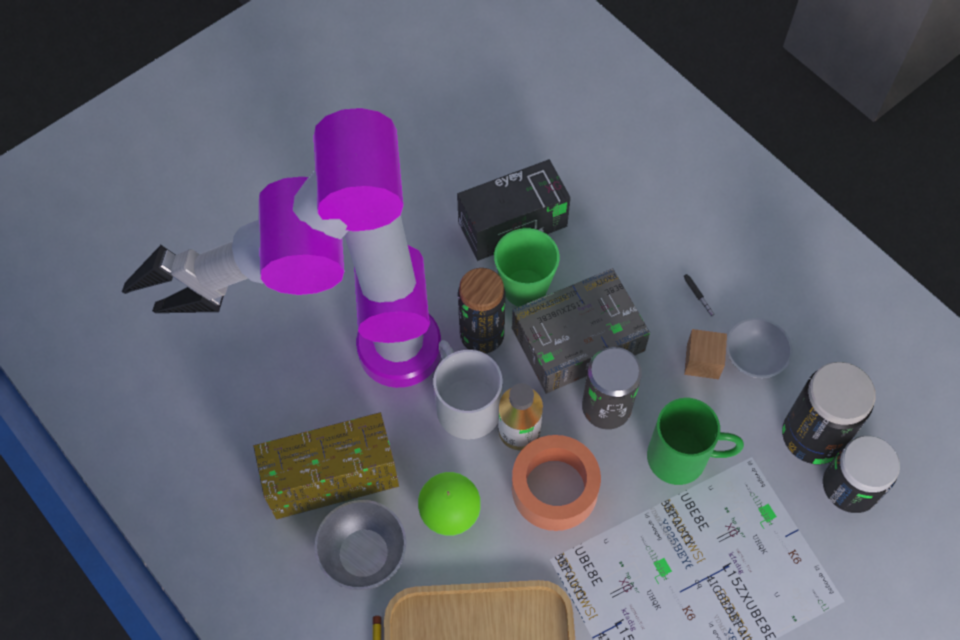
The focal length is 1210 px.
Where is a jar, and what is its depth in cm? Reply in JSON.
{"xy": [861, 474], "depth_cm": 145.3}
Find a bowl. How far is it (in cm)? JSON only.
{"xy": [360, 545], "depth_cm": 151.2}
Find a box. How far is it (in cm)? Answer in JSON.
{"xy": [577, 328], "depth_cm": 158.2}
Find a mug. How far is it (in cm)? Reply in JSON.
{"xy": [687, 436], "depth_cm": 157.3}
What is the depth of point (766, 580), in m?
1.493
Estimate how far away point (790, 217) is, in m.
1.723
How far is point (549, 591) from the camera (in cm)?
148.6
